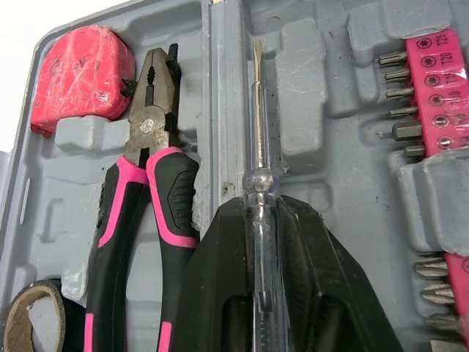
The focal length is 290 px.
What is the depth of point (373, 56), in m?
0.113
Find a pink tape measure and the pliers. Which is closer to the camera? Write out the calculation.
Pink tape measure: pixel (77, 81), depth ~ 15.6 cm
Pliers: pixel (147, 147), depth ~ 13.3 cm
Compare the depths: 13.3 < 15.6
Closer to the camera: pliers
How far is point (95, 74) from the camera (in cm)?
15.3
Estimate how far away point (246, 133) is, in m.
0.117
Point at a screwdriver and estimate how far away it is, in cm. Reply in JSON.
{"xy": [258, 110], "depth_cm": 11.5}
